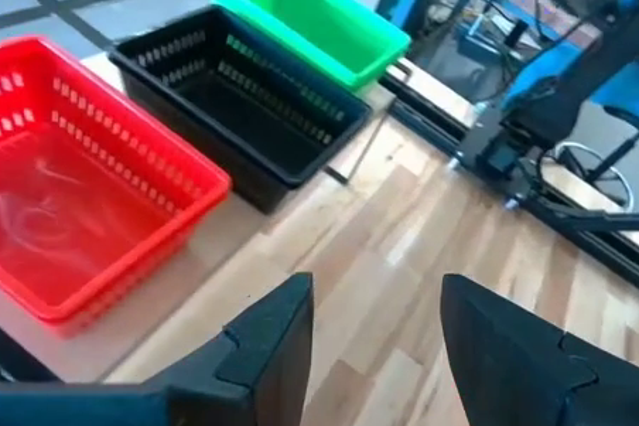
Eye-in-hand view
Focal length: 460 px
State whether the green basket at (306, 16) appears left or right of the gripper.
left
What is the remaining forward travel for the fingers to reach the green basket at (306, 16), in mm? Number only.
408
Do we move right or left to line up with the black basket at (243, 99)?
left
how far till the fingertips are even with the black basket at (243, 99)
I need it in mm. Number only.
308
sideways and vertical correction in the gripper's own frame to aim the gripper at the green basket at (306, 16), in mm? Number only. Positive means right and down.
(-50, -88)
